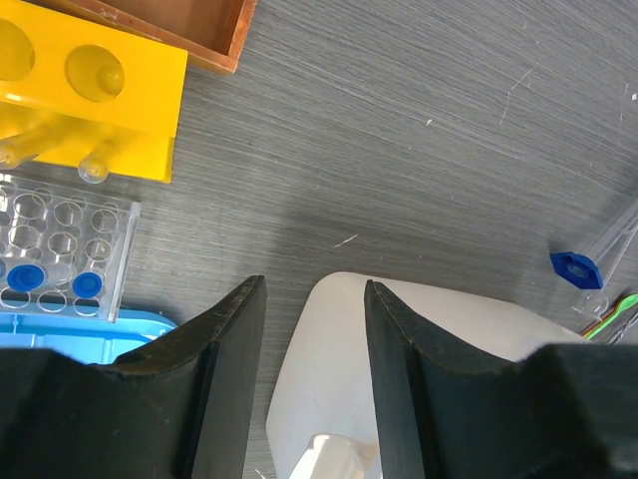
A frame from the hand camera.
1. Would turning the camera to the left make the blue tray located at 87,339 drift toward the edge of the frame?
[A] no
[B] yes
A
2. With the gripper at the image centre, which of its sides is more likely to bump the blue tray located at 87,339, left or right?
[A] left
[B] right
A
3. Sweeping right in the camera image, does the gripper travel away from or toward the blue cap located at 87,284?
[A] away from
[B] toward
A
